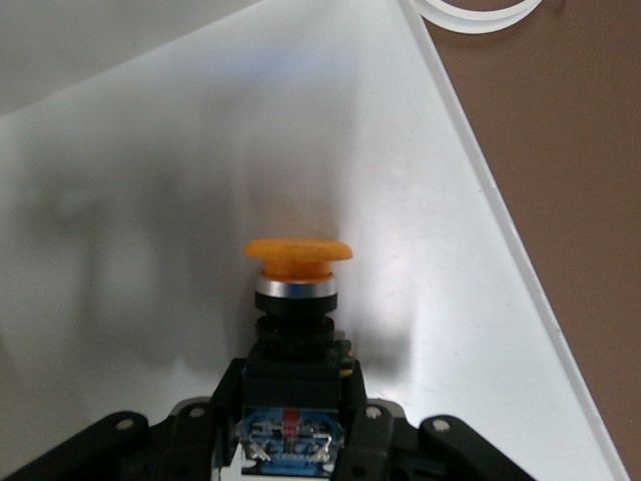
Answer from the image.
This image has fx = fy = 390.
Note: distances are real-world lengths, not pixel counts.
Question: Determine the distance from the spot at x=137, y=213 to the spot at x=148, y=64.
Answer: about 64 millimetres

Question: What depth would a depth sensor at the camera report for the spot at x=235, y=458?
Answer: about 166 millimetres

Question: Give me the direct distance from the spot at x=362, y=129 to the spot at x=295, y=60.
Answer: about 40 millimetres

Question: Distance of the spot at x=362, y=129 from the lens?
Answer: about 166 millimetres

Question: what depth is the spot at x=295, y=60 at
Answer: about 162 millimetres

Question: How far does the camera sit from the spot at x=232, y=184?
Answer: about 167 millimetres

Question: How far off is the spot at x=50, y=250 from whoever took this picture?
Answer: about 169 millimetres

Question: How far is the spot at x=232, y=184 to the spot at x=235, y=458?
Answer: about 118 millimetres

